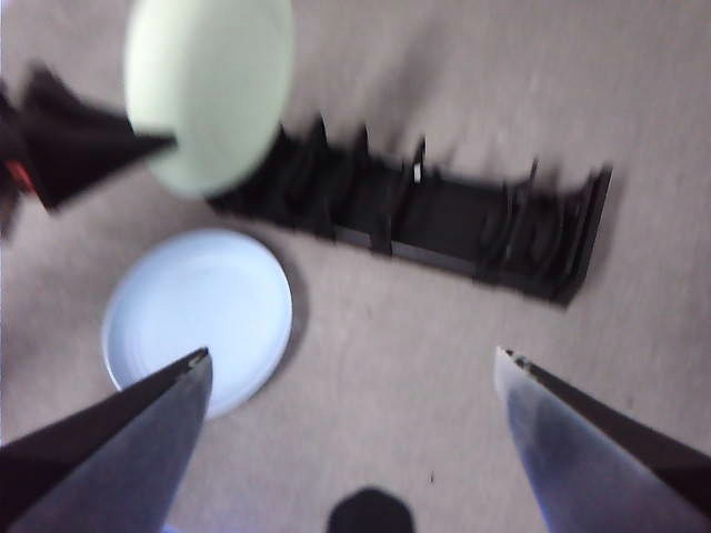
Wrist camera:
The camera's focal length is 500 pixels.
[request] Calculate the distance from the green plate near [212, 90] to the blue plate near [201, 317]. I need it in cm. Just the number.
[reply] 24.3
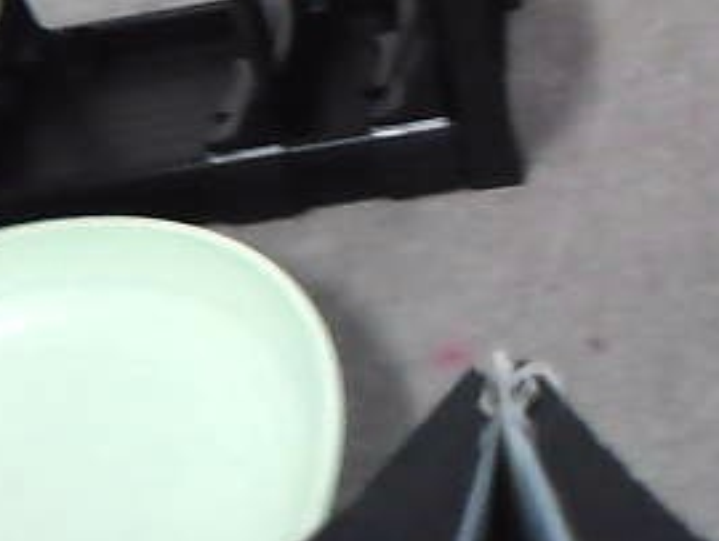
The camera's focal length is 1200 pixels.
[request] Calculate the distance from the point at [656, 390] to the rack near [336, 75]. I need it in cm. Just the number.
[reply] 17.9
